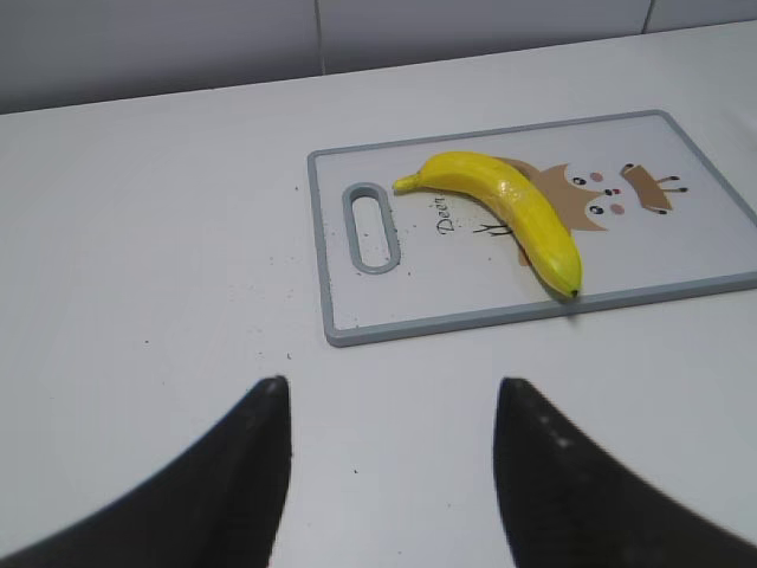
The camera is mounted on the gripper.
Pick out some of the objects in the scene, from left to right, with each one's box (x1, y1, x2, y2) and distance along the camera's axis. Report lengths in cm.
gray cutting board: [309, 111, 757, 347]; 49.9 cm
yellow banana: [394, 151, 582, 297]; 43.4 cm

